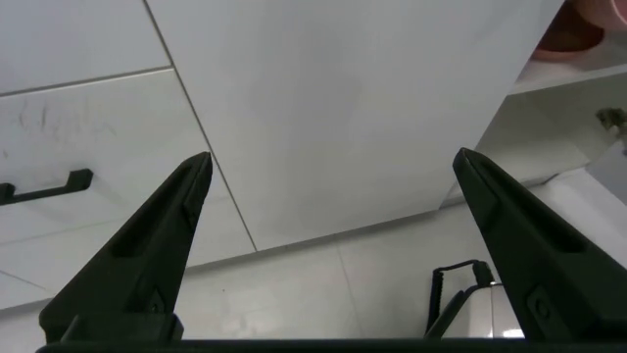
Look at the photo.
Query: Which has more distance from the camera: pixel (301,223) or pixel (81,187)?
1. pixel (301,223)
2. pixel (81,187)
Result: 1.
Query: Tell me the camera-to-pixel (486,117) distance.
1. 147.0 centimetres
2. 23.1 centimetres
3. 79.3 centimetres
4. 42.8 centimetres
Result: 4.
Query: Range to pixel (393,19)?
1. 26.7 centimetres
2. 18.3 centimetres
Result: 1.
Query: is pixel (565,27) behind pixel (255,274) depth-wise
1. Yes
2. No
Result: 2.
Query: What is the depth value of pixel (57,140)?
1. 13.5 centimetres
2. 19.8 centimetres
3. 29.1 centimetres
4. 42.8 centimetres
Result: 3.
